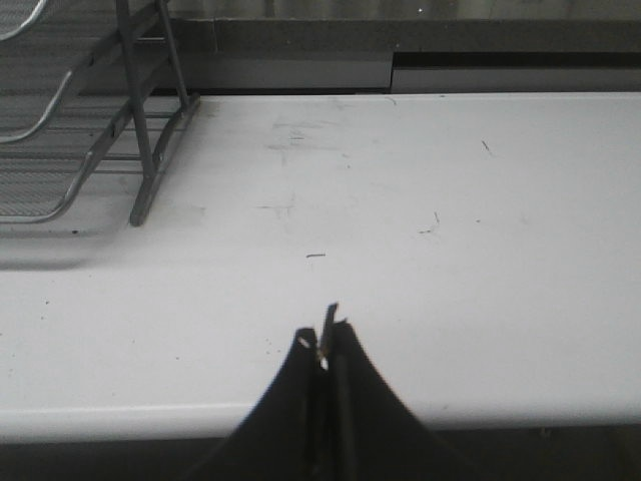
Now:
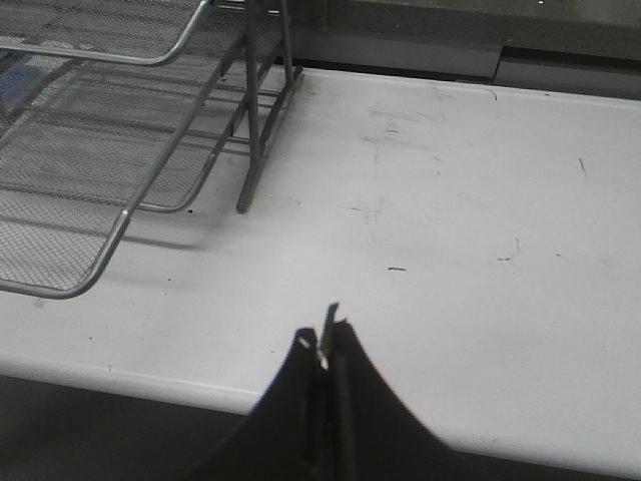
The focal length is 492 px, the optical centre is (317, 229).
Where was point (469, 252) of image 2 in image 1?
[390, 230]
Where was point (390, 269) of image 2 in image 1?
[308, 256]
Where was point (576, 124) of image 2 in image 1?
[474, 116]
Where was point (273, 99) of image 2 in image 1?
[167, 120]
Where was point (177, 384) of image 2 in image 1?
[55, 413]
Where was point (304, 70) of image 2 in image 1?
[201, 97]
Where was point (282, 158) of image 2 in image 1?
[182, 172]
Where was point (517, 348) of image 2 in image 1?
[454, 310]
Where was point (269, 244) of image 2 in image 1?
[170, 251]
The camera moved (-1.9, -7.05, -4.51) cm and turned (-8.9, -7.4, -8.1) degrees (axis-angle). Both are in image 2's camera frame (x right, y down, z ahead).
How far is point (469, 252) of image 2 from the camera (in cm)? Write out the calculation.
Same point in image 1: (390, 230)
Lens distortion: small
Corrected for the turn = (390, 230) rotated by (8.9, 7.4, 8.1) degrees = (462, 167)
Shift in y = 167 - 252 = -85 px
Pixels from centre = 167 - 229 = -62 px
Depth = (focal length × move down - pixels from centre × move ahead) / shift = (492 × (-7.05) - (-62) × (-4.51)) / (-85) = (-3468.6 - 279.62) / (-85) = -3748.22 / (-85) = 44.1 cm
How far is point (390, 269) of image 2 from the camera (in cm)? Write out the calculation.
Same point in image 1: (308, 256)
Lens distortion: small
Corrected for the turn = (308, 256) rotated by (8.9, 7.4, 8.1) degrees = (373, 182)
Shift in y = 182 - 269 = -87 px
Pixels from centre = 182 - 229 = -47 px
Depth = (focal length × move down - pixels from centre × move ahead) / shift = (492 × (-7.05) - (-47) × (-4.51)) / (-87) = (-3468.6 - 211.97) / (-87) = -3680.57 / (-87) = 42.3 cm
